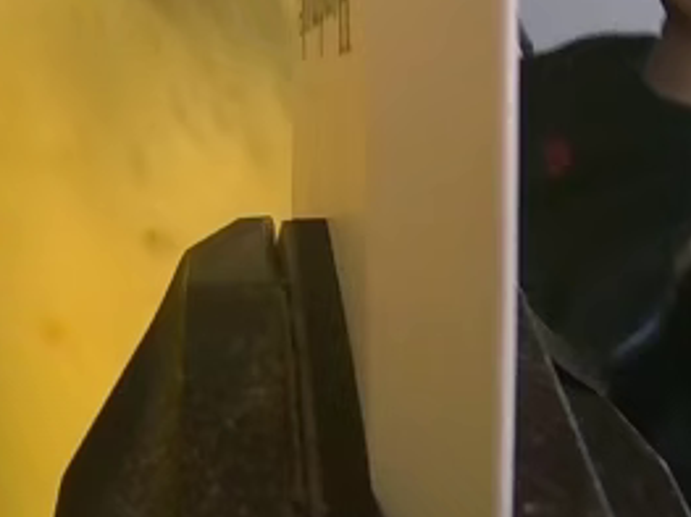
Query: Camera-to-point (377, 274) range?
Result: That's 61 mm.
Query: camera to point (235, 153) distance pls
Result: Its depth is about 297 mm.
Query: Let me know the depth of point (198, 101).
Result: 287 mm or so.
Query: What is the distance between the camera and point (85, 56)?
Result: Roughly 244 mm.
